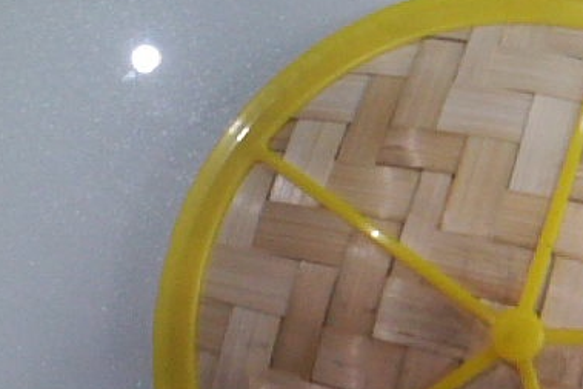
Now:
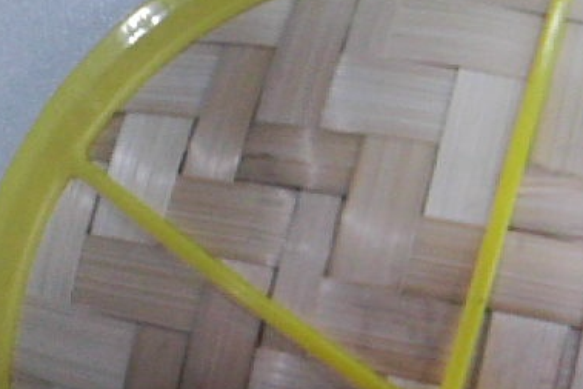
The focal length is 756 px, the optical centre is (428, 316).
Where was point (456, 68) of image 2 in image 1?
[532, 93]
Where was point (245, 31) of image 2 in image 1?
[385, 66]
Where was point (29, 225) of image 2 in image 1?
[223, 194]
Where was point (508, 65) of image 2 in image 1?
[569, 93]
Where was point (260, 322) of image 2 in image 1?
[391, 259]
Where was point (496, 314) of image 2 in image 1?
[558, 257]
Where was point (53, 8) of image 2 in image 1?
[238, 51]
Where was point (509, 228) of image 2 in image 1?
[569, 199]
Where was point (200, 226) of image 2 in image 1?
[349, 194]
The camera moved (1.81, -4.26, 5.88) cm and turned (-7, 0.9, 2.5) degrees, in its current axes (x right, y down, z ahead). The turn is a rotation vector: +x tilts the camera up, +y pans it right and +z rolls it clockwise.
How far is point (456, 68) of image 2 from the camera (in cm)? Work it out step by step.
Same point in image 1: (532, 93)
Lens distortion: small
Corrected for the turn = (532, 93) rotated by (7, -0.9, -2.5) degrees = (512, -15)
Shift in y = -15 - 68 = -83 px
Pixels from centre = -15 - 316 = -331 px
Depth = (focal length * move down - pixels from centre * move ahead) / shift = (756 * (-4.26) - (-331) * 5.88) / (-83) = (-3220.56 - (-1946.28)) / (-83) = -1274.28 / (-83) = 15.4 cm
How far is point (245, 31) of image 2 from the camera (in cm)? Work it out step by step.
Same point in image 1: (385, 66)
Lens distortion: small
Corrected for the turn = (385, 66) rotated by (7, -0.9, -2.5) degrees = (357, -39)
Shift in x = 357 - 245 = 112 px
Pixels from centre = 357 - 428 = -71 px
Depth = (focal length * move right - pixels from centre * move ahead) / shift = (756 * 1.81 - (-71) * 5.88) / 112 = (1368.36 - (-417.48)) / 112 = 1785.84 / 112 = 15.9 cm
